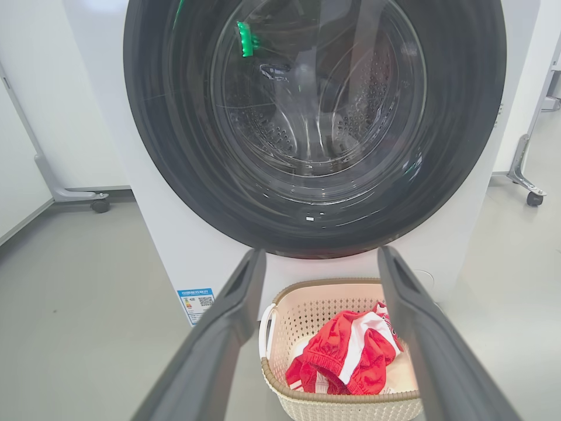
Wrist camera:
What's the additional depth of the spot at (107, 26) compared with the spot at (487, 38)? Use a full sentence.

How much farther the spot at (107, 26) is than the spot at (487, 38) from the camera: 6.1 cm.

What depth does the camera see the door near (176, 175) at? Use a full sentence.

The z-distance from the camera to the door near (176, 175) is 43.0 cm.

How far off is the spot at (128, 148) from whoever took this picture? Use a full sentence.

The z-distance from the camera to the spot at (128, 148) is 44.6 cm.

Find the distance between the door near (176, 175) and the spot at (487, 38). Use a full sentence.

Taking depth into account, the door near (176, 175) and the spot at (487, 38) are 43.9 cm apart.

what is distance between the spot at (128, 148) and the spot at (176, 204)
Use a full sentence.

Between the spot at (128, 148) and the spot at (176, 204), the distance is 10.5 cm.

Depth check: is the spot at (448, 221) in front of the spot at (431, 163) from the camera's point of view?

no

